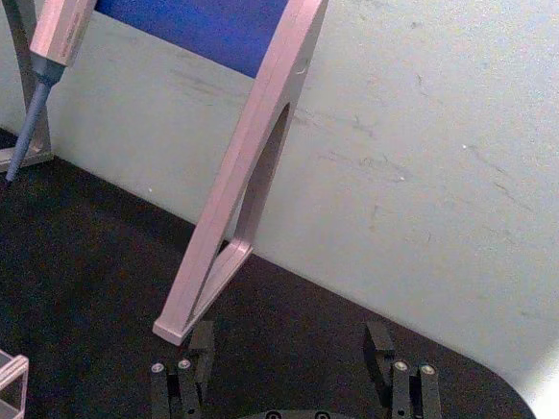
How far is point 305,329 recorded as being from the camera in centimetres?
36.7

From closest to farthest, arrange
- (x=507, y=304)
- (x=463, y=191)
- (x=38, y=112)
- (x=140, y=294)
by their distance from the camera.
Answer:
(x=38, y=112), (x=140, y=294), (x=463, y=191), (x=507, y=304)

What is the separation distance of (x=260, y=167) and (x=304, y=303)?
6.06 inches

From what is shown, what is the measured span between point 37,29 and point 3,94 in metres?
0.299

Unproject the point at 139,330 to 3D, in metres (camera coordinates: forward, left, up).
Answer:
(0.295, 0.110, -0.095)

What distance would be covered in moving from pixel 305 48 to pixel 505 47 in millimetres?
192

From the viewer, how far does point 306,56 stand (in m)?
0.276

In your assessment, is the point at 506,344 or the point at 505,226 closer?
the point at 505,226

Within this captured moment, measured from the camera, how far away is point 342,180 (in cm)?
40.4

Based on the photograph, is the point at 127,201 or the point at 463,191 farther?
the point at 127,201

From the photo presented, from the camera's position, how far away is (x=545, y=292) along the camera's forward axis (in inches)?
15.49

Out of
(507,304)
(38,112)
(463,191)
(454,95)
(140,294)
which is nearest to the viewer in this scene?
(38,112)

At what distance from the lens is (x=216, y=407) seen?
10.33 inches

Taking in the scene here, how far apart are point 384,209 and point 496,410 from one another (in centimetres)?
22.4

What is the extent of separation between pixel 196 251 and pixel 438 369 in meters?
0.284

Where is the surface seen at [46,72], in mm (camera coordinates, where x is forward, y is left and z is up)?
(269, 168, 99)

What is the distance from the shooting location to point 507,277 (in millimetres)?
397

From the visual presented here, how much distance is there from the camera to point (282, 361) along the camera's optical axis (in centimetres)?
32.0

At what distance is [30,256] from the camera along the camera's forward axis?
318 millimetres

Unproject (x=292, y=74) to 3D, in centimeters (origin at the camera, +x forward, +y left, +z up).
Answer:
(26.3, -0.9, 9.4)

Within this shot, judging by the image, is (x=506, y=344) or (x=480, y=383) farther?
(x=506, y=344)

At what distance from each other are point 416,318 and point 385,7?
328 millimetres

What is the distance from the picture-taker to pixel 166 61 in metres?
0.413
